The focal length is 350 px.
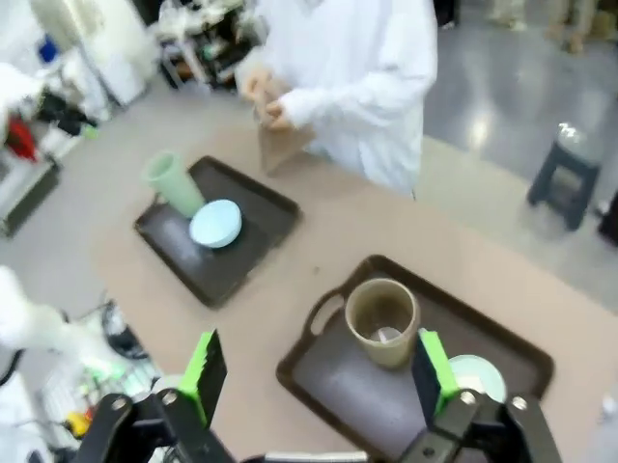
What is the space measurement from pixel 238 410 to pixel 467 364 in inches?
15.78

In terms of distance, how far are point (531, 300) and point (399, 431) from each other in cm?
30.0

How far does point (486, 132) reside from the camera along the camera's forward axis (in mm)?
1765

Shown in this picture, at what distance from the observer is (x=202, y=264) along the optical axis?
2.638 feet

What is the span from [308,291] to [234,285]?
0.548 feet

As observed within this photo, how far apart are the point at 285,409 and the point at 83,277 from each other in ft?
6.902

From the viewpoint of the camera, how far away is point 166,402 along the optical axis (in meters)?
0.093

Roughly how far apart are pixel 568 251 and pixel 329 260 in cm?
127.8

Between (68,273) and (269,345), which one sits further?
(68,273)

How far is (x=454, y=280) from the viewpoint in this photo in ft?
1.849

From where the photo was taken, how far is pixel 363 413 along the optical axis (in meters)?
0.504

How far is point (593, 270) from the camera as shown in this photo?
1.167 metres

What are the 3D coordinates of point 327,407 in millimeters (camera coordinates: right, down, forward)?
(44, 270, 531)

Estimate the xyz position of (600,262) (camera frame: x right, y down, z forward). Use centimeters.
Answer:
(134.6, 9.3, 117.0)

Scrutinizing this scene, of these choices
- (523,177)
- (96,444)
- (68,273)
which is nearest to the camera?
(96,444)

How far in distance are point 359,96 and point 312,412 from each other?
56.2 centimetres

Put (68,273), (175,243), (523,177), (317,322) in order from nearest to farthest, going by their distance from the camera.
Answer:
(317,322)
(175,243)
(523,177)
(68,273)

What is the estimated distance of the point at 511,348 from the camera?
1.519 feet

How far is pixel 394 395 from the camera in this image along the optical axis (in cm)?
49.9

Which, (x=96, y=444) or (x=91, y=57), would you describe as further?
(x=91, y=57)

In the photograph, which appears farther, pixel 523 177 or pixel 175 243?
pixel 523 177

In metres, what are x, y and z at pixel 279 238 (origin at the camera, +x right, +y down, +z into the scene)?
(-0.046, -0.007, 0.748)

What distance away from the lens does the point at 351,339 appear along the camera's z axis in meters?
0.582
